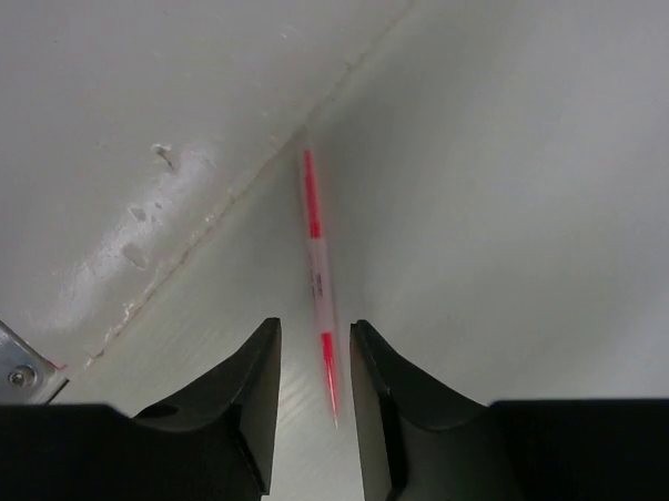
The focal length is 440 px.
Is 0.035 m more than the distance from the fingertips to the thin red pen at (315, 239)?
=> No
